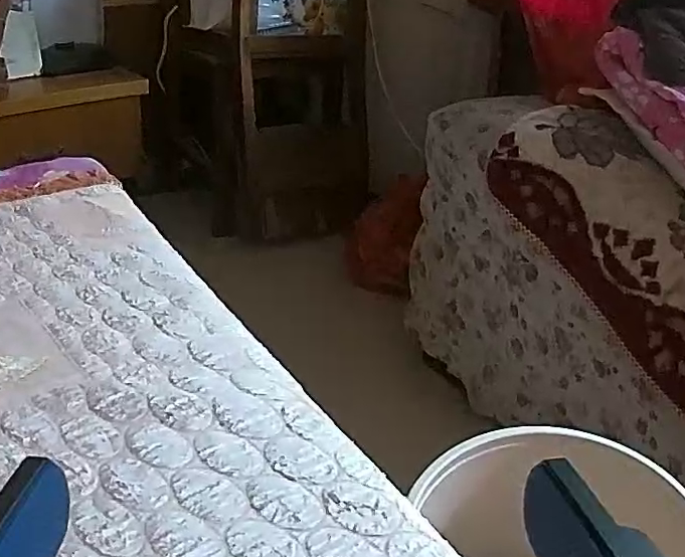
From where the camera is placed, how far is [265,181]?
1473 millimetres

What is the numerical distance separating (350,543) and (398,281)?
3.539ft

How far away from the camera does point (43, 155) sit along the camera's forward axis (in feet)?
4.399

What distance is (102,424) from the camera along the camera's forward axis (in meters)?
0.343

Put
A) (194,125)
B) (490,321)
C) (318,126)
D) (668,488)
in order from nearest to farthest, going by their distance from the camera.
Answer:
(668,488) < (490,321) < (318,126) < (194,125)

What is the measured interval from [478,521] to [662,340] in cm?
32.3

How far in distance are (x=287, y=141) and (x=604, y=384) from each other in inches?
38.41

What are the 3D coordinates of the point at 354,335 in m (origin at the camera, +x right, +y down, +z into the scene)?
(0.025, 0.116, 1.256)

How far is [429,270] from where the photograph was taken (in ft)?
3.557

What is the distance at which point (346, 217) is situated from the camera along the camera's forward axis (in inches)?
64.62

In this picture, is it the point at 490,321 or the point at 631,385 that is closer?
the point at 631,385

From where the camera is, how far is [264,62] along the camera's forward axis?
1.438m

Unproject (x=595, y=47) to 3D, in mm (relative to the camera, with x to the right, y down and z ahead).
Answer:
(368, -331, 792)

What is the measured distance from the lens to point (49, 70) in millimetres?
1434

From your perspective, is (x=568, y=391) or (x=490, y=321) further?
(x=490, y=321)

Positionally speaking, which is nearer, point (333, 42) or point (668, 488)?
point (668, 488)

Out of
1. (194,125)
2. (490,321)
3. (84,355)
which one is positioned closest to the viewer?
(84,355)

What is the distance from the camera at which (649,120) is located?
0.723 metres

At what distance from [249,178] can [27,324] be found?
1.062m

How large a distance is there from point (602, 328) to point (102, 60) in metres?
1.429

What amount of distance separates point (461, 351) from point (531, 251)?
10.84 inches

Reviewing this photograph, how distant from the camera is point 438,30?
5.246ft

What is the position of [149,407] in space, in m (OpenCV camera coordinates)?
(-0.118, 0.079, 0.361)
